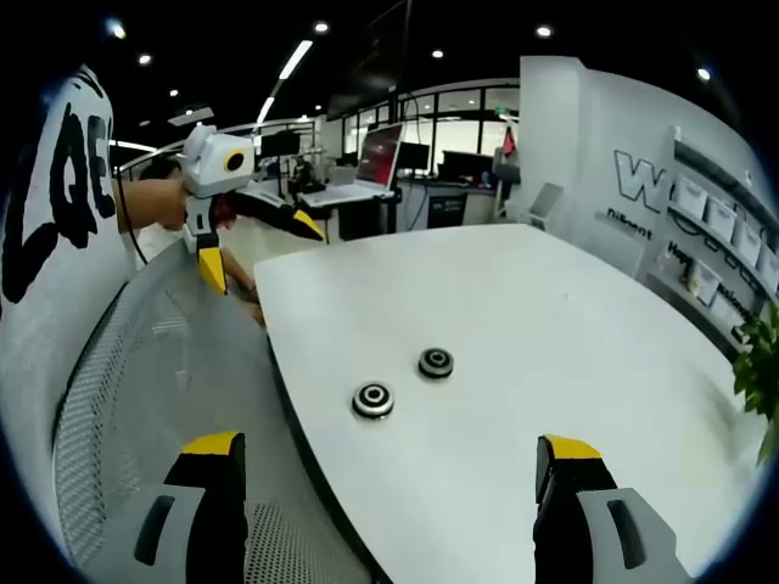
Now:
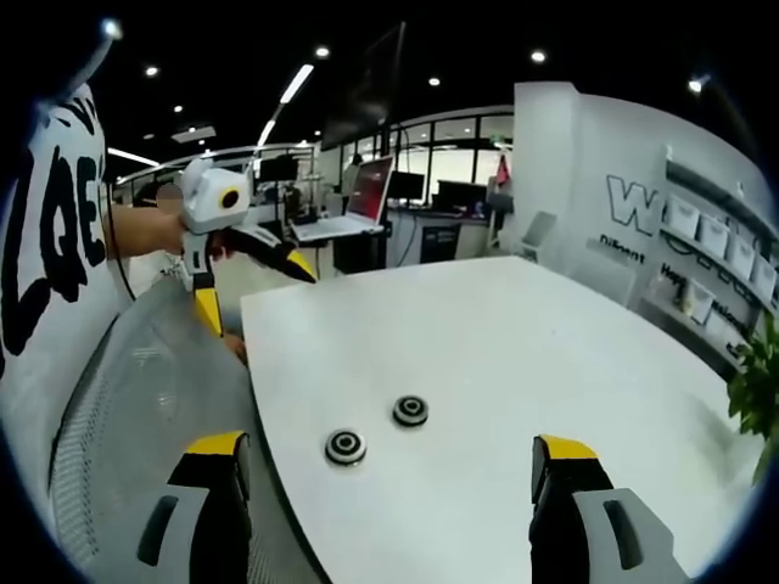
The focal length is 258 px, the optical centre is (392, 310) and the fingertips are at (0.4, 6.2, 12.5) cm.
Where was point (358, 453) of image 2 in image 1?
[386, 405]
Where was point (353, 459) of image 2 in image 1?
[382, 411]
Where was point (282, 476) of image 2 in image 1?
[307, 433]
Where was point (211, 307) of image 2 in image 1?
[215, 266]
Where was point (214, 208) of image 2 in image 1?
[219, 172]
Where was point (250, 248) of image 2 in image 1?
[255, 212]
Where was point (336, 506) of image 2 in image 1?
[365, 462]
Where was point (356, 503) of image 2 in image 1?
[386, 458]
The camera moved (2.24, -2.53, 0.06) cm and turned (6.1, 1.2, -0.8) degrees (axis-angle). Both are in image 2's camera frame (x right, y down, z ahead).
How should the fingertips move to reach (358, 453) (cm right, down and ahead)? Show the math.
Match in image 1: (386, 405)
Lens distortion: too large to triangulate
Depth by eye ≈ 23.4 cm
Right of the camera ≈ -3.4 cm
Down from the camera ≈ 14.6 cm
Offset = (right, down, depth) − fingertips = (-3.4, 14.6, 23.4) − (0.4, 6.2, 12.5) = (-3.8, 8.4, 10.9) cm
Between the fingers? no
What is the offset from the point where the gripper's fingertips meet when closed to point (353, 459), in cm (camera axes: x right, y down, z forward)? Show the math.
Match in image 1: (382, 411)
Lens distortion: too large to triangulate
Depth by eye ≈ 22.7 cm
Right of the camera ≈ -3.9 cm
Down from the camera ≈ 15.0 cm
Offset = (right, down, depth) − fingertips = (-3.9, 15.0, 22.7) − (0.4, 6.2, 12.5) = (-4.3, 8.8, 10.2) cm
Between the fingers? no
